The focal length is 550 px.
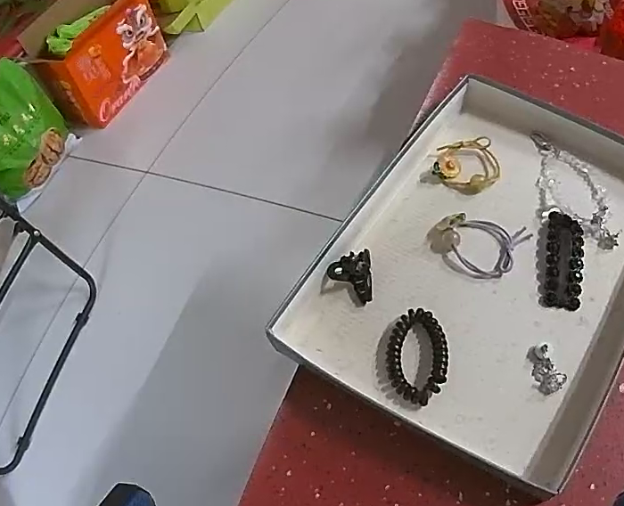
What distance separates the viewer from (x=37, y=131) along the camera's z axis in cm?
125.0

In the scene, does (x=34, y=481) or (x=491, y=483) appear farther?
(x=34, y=481)

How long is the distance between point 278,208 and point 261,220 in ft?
0.15

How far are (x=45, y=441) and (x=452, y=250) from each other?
949 millimetres

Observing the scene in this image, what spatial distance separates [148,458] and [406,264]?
29.04 inches

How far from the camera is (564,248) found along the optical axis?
37.5 centimetres

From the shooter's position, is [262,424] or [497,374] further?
[262,424]

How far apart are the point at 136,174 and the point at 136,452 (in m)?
0.68

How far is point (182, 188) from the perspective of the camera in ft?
4.13

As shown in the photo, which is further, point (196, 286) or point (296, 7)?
point (296, 7)

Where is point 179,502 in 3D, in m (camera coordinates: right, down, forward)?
(-0.242, 0.425, 0.869)

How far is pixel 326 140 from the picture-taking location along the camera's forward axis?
49.59 inches

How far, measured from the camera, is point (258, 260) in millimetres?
1108

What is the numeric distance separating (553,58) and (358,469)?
44.7 cm

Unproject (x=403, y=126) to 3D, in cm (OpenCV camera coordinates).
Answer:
(20.6, -30.0, 125.0)

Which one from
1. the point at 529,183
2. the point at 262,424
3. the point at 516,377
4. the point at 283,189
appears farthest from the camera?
the point at 283,189

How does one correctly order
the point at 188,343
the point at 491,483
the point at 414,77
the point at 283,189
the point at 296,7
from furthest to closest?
the point at 296,7 → the point at 414,77 → the point at 283,189 → the point at 188,343 → the point at 491,483

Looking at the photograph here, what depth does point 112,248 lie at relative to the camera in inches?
47.23

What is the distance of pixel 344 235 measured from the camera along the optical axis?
390 mm

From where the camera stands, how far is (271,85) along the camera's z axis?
1.41 m

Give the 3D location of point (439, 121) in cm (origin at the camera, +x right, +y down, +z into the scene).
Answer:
(10.5, -11.4, 44.9)

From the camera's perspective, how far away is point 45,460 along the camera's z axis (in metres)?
0.95

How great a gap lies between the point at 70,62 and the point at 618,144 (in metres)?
1.28
